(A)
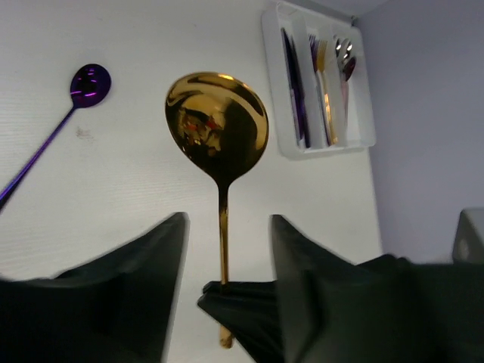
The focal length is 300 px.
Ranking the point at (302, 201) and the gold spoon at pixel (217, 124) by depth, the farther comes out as the point at (302, 201).
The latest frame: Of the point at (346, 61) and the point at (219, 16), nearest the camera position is the point at (219, 16).
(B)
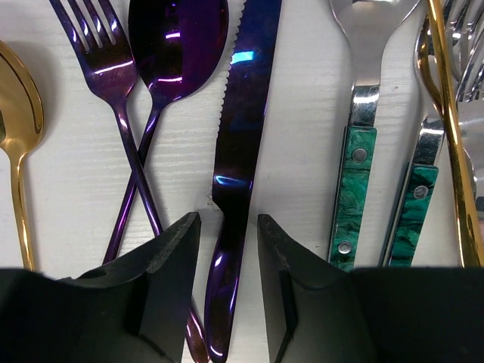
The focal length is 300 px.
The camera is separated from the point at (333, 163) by 13.9 centimeters.
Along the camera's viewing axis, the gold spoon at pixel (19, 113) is 12.2 centimeters out.
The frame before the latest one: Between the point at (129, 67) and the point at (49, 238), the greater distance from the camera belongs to the point at (129, 67).
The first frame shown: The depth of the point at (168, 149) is 41.1 centimeters.
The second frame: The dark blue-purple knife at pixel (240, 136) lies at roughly 13.5 centimeters from the camera.
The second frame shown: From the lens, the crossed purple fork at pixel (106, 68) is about 12.3 centimeters away.
